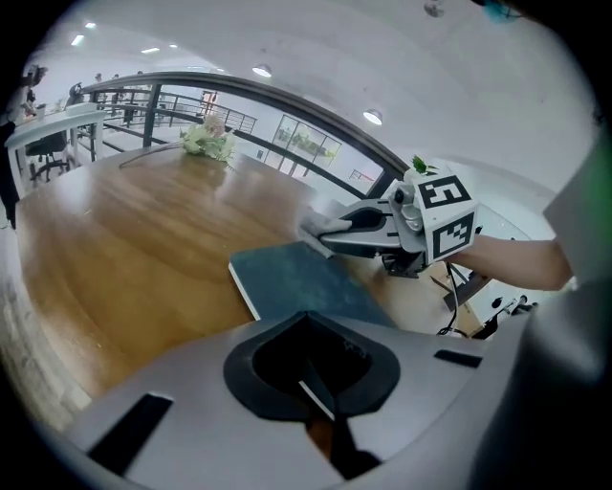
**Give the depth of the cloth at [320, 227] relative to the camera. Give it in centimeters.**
18.4 centimeters

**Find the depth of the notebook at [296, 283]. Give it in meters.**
0.136 meters

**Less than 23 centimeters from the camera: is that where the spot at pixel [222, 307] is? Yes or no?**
yes

